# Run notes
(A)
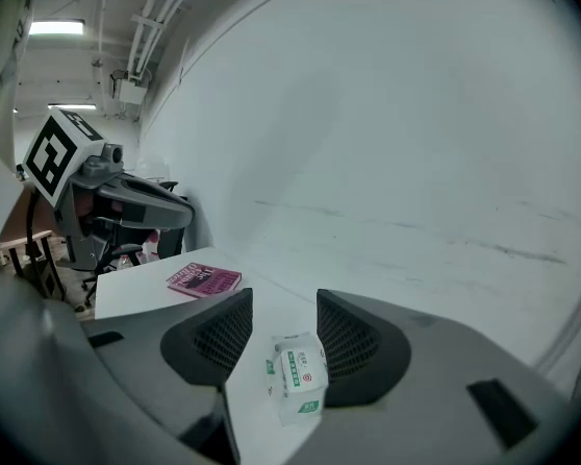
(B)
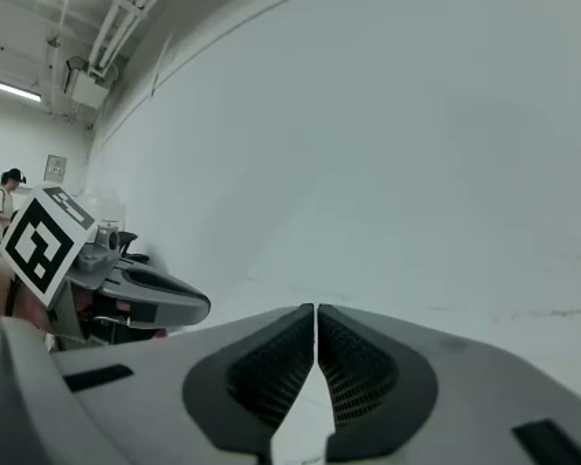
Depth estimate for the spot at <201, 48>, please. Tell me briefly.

Somewhere near 0.862 metres.

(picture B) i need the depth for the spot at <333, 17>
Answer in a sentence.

It's 0.451 metres away.

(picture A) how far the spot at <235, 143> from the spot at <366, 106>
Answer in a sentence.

I'd say 0.515 metres.

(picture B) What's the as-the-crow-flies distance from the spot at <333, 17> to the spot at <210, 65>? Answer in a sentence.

I get 0.627 metres.

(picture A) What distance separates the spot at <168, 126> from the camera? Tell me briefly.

1.076 metres, roughly.

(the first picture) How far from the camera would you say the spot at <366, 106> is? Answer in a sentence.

The spot at <366, 106> sits about 0.307 metres away.

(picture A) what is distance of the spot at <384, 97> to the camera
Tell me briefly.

0.275 metres, roughly.

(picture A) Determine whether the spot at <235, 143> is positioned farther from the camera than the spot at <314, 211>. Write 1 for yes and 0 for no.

1

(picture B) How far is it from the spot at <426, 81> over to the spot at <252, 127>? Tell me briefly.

Best guess: 0.508 metres.

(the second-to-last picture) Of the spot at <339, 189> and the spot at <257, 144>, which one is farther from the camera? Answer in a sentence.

The spot at <257, 144>, it's more distant.

